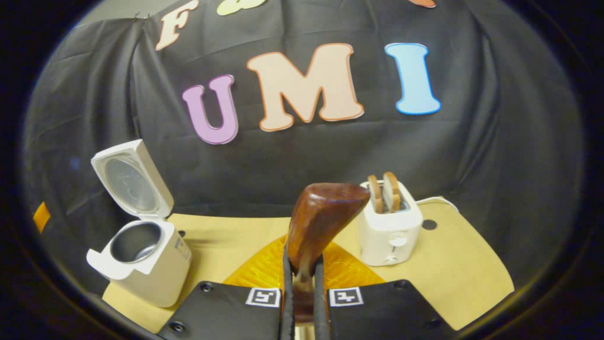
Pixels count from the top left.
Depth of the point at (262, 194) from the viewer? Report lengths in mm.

approx. 816 mm

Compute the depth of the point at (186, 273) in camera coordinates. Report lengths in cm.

approx. 36.4 cm

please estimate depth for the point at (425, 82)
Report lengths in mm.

approx. 543 mm

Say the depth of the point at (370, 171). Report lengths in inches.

approx. 28.1 in

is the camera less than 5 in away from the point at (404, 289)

yes

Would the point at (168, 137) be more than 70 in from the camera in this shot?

no

